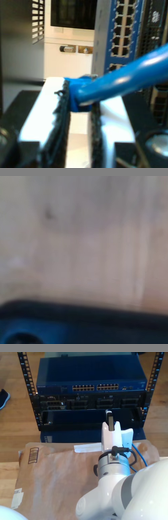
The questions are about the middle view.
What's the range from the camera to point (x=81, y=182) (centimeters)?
About 10.9 cm.
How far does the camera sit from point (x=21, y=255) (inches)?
Point (x=21, y=255) sits about 5.0 in away.
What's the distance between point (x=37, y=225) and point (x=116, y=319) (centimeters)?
Approximately 3.6 cm.
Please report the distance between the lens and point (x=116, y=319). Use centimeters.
13.6 cm from the camera.
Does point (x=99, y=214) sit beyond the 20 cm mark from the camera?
no
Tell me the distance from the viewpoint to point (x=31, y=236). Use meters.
It's roughly 0.123 m from the lens.
